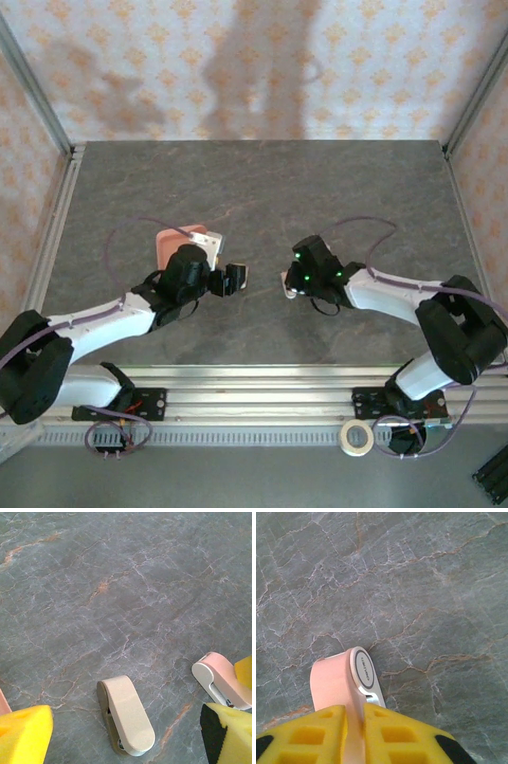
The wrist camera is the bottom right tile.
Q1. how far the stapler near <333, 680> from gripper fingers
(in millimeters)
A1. 18 mm

